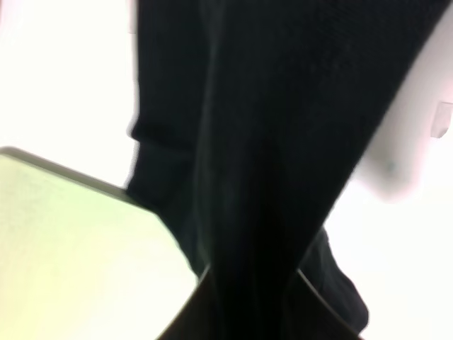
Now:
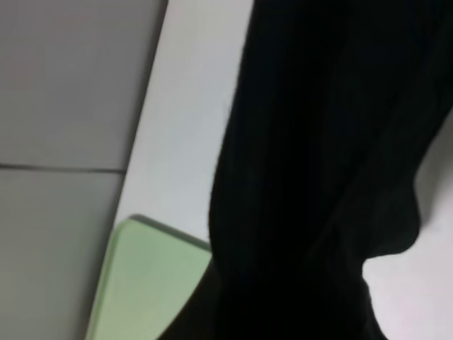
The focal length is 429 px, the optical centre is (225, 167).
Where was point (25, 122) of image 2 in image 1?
out of view
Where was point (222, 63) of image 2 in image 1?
out of view
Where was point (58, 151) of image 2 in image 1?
out of view
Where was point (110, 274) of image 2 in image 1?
out of view
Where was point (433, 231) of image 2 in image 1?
[392, 170]
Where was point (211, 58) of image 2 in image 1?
out of view
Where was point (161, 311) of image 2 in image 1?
[59, 266]
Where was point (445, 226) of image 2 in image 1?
[407, 164]
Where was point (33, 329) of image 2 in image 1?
out of view
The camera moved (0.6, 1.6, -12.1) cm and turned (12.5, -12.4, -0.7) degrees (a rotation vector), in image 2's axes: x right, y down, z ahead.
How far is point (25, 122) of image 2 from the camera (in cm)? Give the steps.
Same point in image 1: out of view, so can't triangulate
Depth: about 47.4 cm
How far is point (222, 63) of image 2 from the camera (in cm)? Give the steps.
Same point in image 1: out of view, so can't triangulate
Depth: about 55.7 cm
